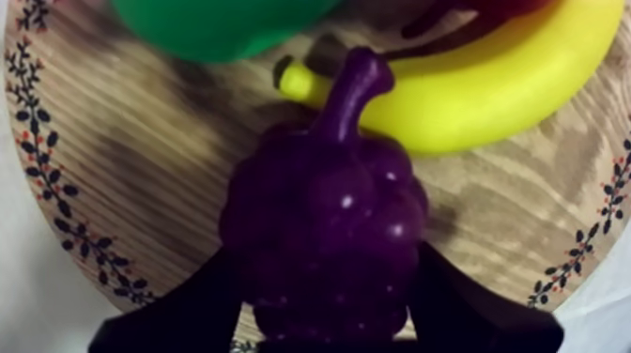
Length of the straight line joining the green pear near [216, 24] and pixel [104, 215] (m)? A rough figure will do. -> approx 0.11 meters
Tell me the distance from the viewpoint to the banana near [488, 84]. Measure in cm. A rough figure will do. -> It's about 10 centimeters away.
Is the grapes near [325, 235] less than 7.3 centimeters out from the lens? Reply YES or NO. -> NO.
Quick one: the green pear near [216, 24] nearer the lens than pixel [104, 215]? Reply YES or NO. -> YES.
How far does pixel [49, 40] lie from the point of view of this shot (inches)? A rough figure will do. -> 4 inches.
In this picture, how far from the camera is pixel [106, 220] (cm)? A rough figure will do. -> About 14 centimeters from the camera.
